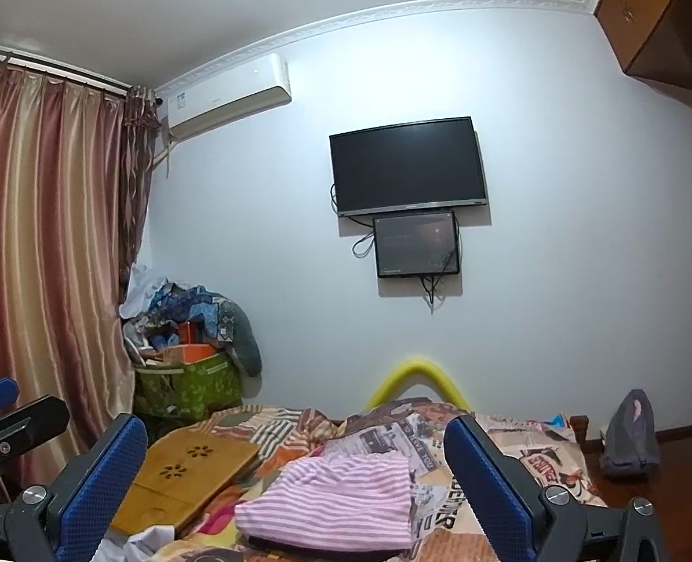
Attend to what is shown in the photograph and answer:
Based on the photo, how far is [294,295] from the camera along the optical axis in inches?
74.31

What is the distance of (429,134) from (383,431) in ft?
4.368

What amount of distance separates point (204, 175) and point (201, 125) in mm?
347

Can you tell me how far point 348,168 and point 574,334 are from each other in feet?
4.482

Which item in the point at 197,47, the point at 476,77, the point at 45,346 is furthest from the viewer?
the point at 197,47

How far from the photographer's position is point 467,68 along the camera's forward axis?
157.0 centimetres

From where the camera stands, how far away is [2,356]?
1.004 m

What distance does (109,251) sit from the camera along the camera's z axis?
5.802 ft

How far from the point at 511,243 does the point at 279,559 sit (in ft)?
5.129

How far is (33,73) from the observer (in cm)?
118.6

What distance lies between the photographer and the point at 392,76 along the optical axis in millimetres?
1688

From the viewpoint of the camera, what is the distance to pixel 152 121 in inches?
80.69

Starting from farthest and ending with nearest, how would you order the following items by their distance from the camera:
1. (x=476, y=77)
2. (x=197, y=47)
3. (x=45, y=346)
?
(x=197, y=47) → (x=476, y=77) → (x=45, y=346)

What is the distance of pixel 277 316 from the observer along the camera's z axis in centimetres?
191.7

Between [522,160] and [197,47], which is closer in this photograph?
[522,160]

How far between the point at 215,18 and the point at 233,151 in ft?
2.830

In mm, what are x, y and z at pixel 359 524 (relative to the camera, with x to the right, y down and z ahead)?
(34, 378, 472)

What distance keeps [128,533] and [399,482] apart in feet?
1.919

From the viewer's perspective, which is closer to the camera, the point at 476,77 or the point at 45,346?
the point at 45,346

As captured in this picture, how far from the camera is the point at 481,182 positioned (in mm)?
1531

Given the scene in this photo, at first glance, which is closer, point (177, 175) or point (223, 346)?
point (223, 346)

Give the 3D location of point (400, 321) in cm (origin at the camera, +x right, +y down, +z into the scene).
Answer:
(26.9, 19.2, 173.4)

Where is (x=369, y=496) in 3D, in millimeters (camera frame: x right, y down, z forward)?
(52, 366, 538)
